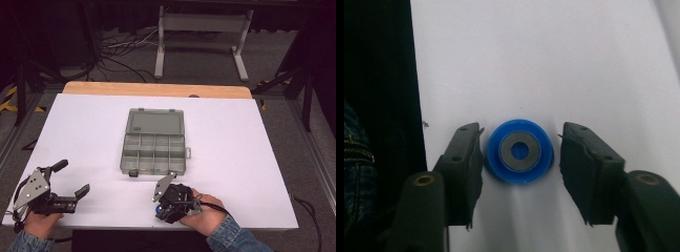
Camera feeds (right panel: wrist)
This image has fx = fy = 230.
How far is the white table at pixel [552, 58] from me, looking through this camera? Give it in cm. Round it. Don't use digits.
twelve centimetres
How far is the small blue round cap at pixel [507, 137] from me, looking through this camera? Give it in cm. Round it. Don't use digits.
ten centimetres
How far is the spot at pixel [627, 114] from me, looking through this camera? Give it in cm. Round it. Don't use digits.
twelve centimetres
